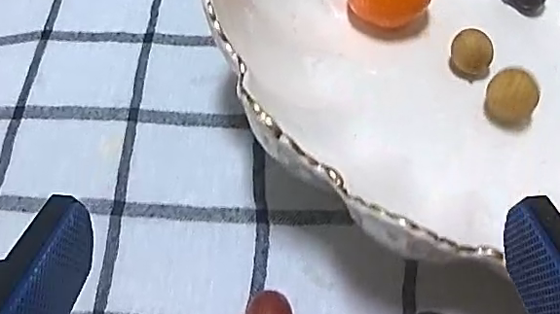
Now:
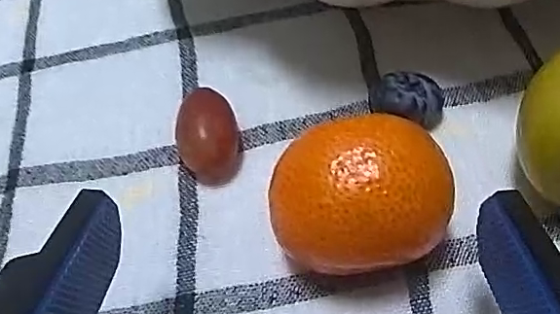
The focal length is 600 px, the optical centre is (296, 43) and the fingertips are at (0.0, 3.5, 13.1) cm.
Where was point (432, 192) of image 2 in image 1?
out of view
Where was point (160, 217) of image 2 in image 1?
out of view
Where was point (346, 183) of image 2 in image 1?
out of view
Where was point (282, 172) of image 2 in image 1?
out of view
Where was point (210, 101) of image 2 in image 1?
[276, 305]
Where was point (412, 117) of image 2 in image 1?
out of view
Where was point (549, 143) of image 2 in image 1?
out of view
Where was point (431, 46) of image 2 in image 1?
[464, 285]
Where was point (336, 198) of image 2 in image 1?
out of view
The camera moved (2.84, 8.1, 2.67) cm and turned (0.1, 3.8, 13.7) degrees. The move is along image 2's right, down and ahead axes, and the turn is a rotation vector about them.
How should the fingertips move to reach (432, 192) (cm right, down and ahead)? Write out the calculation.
Same point in image 1: out of view, so can't triangulate
Depth by eye ≈ 12.8 cm
Right of the camera ≈ 3.0 cm
Down from the camera ≈ 3.3 cm
From the fingertips = (right, down, depth) - fingertips = (3.0, 3.3, 12.8) - (0.0, 3.5, 13.1) = (3.0, -0.2, -0.3) cm
Is that point where the fingertips would close? maybe
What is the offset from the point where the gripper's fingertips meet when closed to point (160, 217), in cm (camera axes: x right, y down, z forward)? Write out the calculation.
Same point in image 1: out of view, so can't triangulate
Depth by eye ≈ 16.5 cm
Right of the camera ≈ -3.9 cm
Down from the camera ≈ 5.0 cm
From the fingertips = (right, down, depth) - fingertips = (-3.9, 5.0, 16.5) - (0.0, 3.5, 13.1) = (-3.9, 1.5, 3.4) cm
Is that point where the fingertips would close? no
